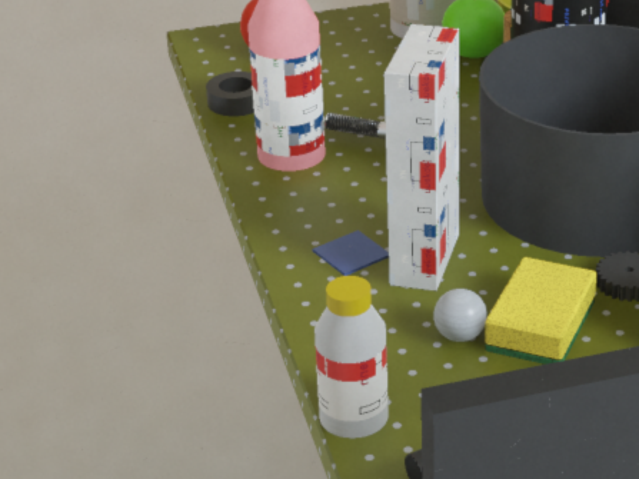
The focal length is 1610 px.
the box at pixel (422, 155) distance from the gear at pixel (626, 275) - 0.2 meters
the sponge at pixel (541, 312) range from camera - 1.2 meters
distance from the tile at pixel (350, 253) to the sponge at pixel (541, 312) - 0.2 meters
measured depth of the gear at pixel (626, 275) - 1.3 meters
